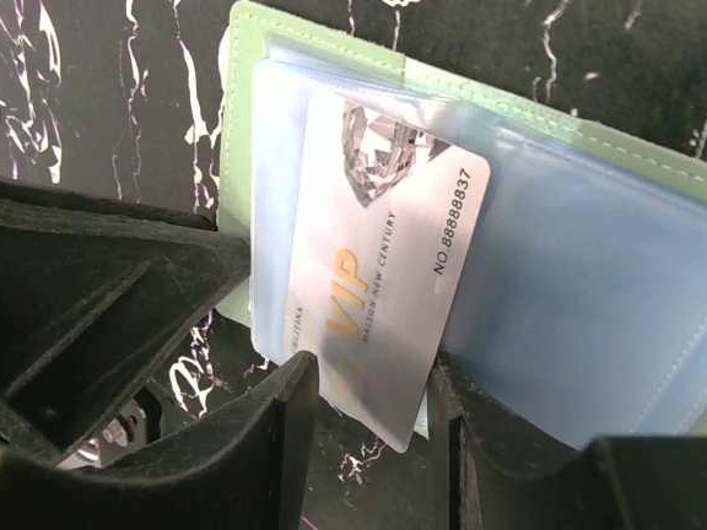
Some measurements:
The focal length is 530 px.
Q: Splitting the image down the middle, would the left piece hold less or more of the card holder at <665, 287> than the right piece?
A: less
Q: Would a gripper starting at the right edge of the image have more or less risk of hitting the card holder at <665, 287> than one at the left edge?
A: more
